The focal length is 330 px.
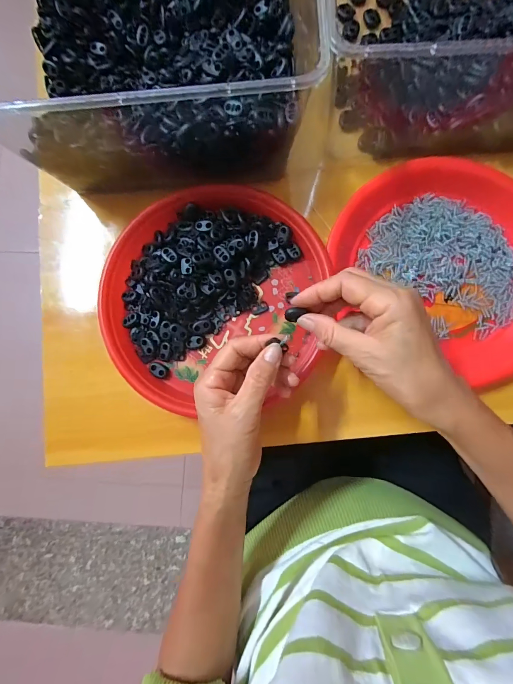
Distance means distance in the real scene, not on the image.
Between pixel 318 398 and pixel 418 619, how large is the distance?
184mm

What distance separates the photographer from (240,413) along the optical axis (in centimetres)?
24.6

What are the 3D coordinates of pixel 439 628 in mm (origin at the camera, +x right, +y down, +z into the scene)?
(122, 191, 219)

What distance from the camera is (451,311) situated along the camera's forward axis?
0.343 meters

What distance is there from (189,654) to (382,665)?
17.4 cm

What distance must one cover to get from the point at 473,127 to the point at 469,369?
0.246 meters

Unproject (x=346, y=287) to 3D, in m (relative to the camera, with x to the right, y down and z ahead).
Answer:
(0.065, -0.040, 0.238)

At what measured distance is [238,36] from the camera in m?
0.336

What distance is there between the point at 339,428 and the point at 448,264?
204mm

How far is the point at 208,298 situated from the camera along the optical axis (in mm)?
342

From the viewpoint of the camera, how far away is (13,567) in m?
0.825

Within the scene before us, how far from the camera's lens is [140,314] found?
0.355 metres

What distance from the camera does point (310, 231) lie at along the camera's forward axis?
0.339 m

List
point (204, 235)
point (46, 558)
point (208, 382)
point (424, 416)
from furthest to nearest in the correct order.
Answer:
point (46, 558)
point (204, 235)
point (208, 382)
point (424, 416)

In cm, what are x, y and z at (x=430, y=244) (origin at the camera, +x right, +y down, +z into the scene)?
(18.5, -10.3, 34.8)

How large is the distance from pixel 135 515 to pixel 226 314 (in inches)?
33.18

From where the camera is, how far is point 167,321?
1.156 feet

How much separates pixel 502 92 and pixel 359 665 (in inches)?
19.43

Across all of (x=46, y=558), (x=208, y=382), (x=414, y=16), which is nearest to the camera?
(x=208, y=382)

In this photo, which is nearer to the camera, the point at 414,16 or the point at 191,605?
the point at 191,605

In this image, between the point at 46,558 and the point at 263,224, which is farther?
the point at 46,558

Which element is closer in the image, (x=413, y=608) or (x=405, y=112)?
(x=413, y=608)

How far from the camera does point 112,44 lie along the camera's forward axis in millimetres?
372
